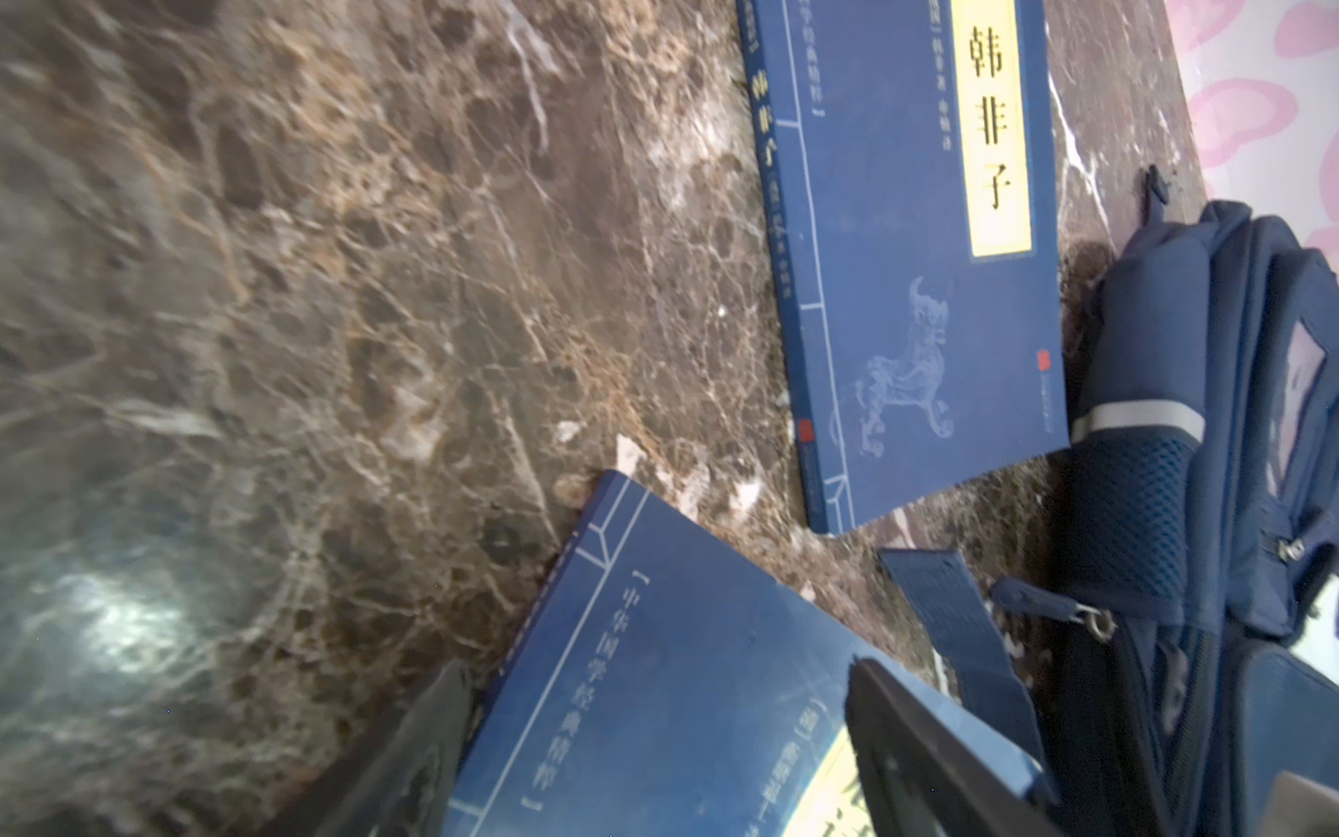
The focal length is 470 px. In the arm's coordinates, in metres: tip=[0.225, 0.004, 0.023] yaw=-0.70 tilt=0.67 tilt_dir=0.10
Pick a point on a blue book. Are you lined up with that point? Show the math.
Blue book: pixel (899, 94)
Going straight down, the gripper lands at: (622, 662)
Gap right in the picture ≈ 0.102 m
Gap up in the picture ≈ 0.150 m
Picture right, in the arm's axes = (cos(yaw), sin(yaw)) = (cos(-0.70), sin(-0.70)) = (0.765, -0.644)
Picture up, in the arm's axes = (-sin(yaw), cos(yaw)) = (0.644, 0.765)
Move = gap right × picture right + gap up × picture up = 0.102 × (0.765, -0.644) + 0.150 × (0.644, 0.765) = (0.175, 0.049) m
Goal = tip + move = (0.225, 0.004) + (0.175, 0.049) = (0.400, 0.053) m
Length of the move = √(0.175² + 0.049²) = 0.182 m
Lined up (within 0.02 m)? 0.182 ≥ 0.02, so no
